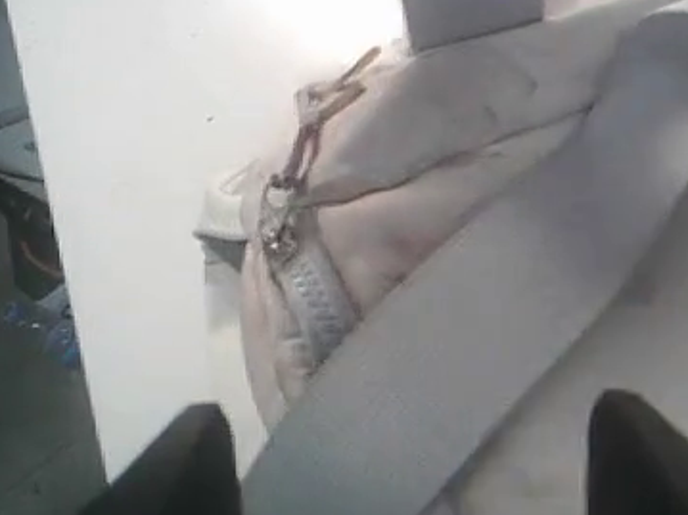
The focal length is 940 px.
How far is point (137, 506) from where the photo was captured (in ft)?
0.305

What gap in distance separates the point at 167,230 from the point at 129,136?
94mm

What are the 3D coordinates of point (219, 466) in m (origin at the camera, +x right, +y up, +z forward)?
(-0.014, -0.024, 0.111)

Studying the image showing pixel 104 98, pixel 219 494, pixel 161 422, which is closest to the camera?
pixel 219 494

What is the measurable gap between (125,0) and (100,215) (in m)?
0.190

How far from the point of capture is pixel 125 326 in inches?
19.07

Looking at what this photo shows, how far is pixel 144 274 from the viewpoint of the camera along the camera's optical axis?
0.497m

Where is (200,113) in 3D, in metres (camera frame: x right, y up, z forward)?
(-0.082, 0.082, 0.544)

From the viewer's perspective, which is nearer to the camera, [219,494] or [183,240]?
[219,494]

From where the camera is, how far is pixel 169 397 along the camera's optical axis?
1.452ft

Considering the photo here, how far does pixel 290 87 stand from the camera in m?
0.513

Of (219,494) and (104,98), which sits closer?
(219,494)

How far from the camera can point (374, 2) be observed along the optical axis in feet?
1.676

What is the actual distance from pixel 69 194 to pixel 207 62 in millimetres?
114

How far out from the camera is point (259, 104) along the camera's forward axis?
52.0 cm

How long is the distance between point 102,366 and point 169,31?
0.778ft

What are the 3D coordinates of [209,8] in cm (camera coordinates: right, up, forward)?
(-8.4, 15.7, 59.8)

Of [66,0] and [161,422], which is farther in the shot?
[66,0]

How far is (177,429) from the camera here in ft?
0.364

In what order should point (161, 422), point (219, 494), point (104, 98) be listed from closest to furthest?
point (219, 494), point (161, 422), point (104, 98)

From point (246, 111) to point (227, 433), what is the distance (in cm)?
42.0

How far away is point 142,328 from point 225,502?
0.371m

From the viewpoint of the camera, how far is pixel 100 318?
49.8 cm
